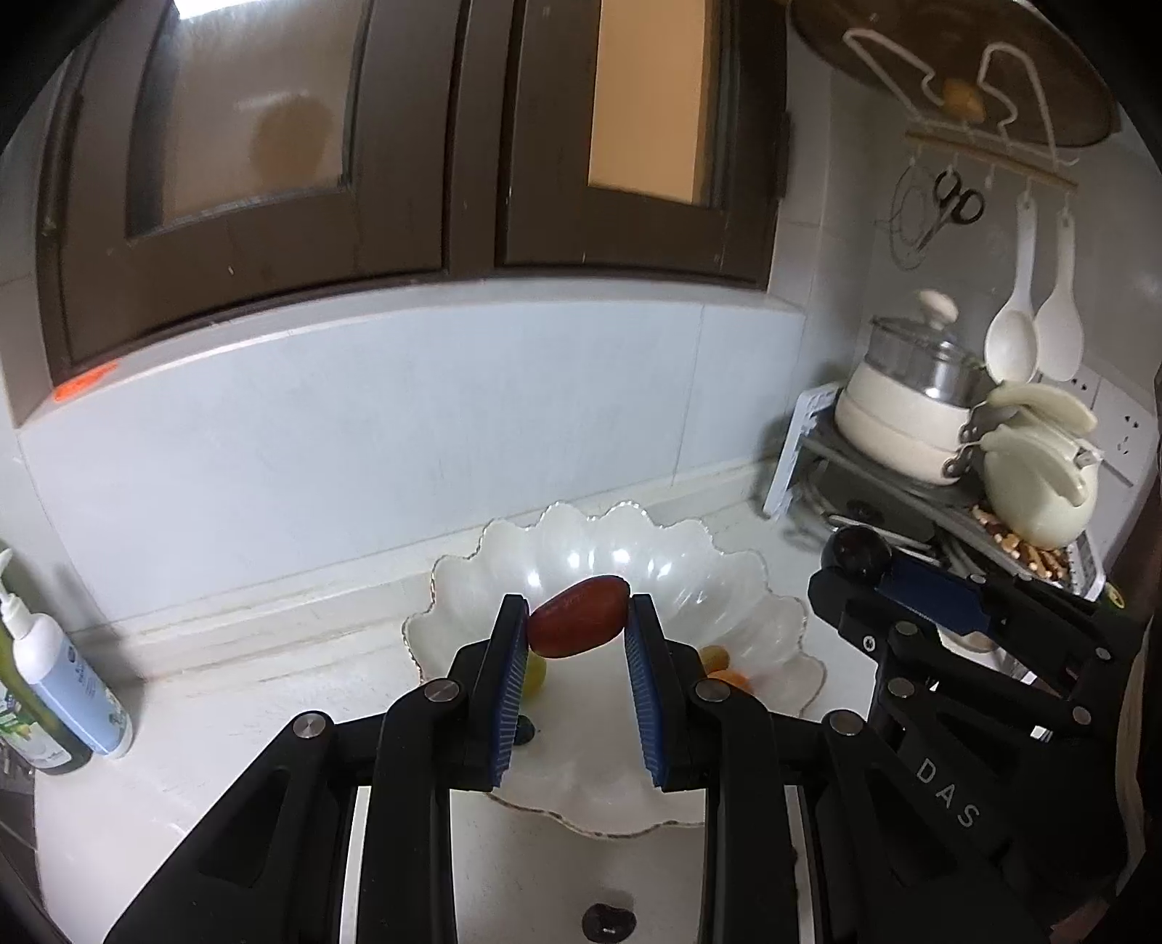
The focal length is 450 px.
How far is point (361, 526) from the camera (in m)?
0.32
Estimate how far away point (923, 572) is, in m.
0.12
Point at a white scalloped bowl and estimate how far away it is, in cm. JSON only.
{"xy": [582, 772], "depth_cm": 24.9}
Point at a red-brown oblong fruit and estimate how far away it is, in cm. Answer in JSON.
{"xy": [582, 617], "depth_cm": 11.5}
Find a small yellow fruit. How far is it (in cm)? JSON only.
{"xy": [716, 657], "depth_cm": 31.2}
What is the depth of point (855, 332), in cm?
53.7
